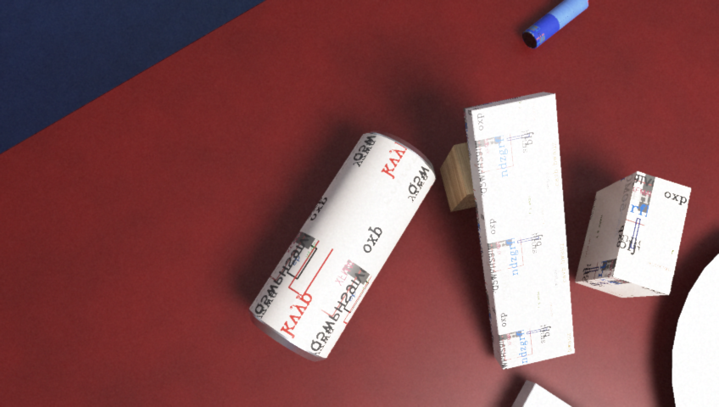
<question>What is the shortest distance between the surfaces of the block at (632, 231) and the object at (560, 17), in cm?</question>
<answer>11</answer>
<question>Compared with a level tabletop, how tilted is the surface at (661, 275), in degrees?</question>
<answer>0</answer>
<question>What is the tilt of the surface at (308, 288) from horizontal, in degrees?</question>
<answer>3</answer>
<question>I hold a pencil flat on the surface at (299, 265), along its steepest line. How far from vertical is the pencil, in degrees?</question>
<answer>62</answer>
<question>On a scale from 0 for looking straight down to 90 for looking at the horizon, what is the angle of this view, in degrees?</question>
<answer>12</answer>
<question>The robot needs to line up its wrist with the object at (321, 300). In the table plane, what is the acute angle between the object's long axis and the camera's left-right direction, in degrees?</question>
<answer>58</answer>
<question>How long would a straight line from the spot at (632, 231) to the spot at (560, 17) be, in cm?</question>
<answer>16</answer>
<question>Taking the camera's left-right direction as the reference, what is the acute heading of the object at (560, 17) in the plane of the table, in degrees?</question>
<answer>39</answer>
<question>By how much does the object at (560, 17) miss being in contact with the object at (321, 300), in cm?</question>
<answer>12</answer>
